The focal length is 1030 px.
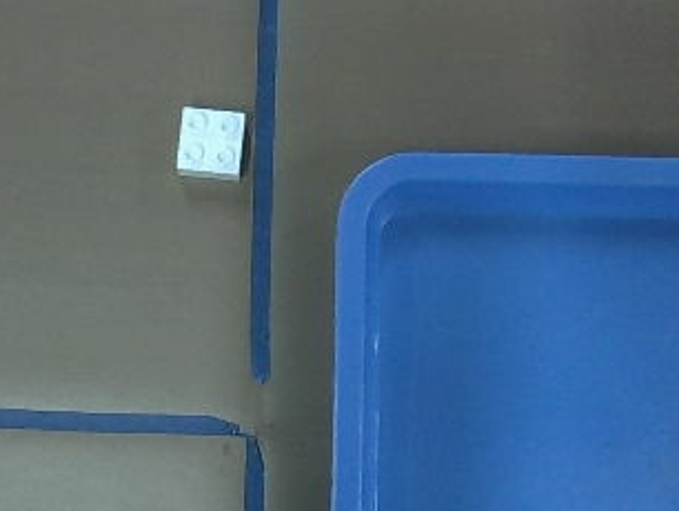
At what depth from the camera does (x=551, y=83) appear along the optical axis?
556 millimetres

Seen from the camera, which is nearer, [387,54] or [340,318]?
[340,318]

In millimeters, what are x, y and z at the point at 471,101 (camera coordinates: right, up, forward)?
(68, 81, 552)

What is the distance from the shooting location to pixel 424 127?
548mm

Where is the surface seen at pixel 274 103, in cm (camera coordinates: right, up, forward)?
(-3.5, 8.0, 54.3)

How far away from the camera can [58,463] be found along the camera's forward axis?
1.689ft

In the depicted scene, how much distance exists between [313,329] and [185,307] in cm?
6.8

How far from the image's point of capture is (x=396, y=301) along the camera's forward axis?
0.54 metres

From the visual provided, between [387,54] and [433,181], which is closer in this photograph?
[433,181]

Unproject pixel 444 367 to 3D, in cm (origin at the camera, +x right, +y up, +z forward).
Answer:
(5.3, -5.7, 53.4)

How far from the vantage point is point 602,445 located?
0.54 metres

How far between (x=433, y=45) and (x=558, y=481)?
0.23 m

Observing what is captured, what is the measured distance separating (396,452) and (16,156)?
0.25 meters

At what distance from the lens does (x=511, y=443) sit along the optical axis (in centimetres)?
53.4

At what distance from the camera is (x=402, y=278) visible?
0.54 m

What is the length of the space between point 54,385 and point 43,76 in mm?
164

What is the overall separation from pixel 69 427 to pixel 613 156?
0.32m

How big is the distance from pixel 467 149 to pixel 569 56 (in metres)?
0.07

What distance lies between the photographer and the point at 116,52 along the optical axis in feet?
1.77

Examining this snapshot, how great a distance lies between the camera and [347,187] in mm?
542

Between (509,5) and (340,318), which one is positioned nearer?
(340,318)
